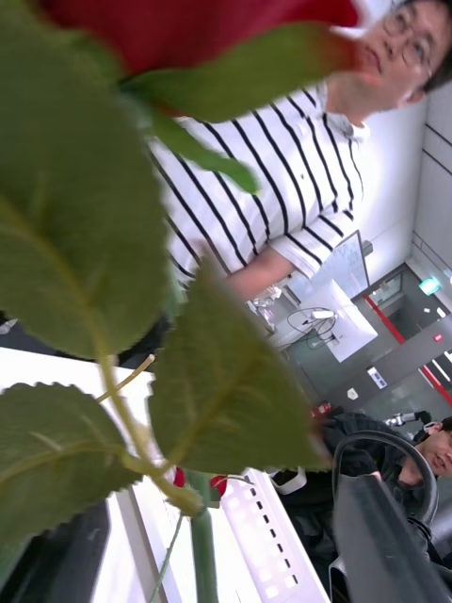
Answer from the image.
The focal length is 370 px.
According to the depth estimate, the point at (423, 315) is 15.7 ft from the camera.
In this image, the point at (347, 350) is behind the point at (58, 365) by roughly 9.7 ft.
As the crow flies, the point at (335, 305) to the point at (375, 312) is 5.2 ft.
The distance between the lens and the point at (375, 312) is 16.2 ft.
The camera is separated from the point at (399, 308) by 16.1 ft.
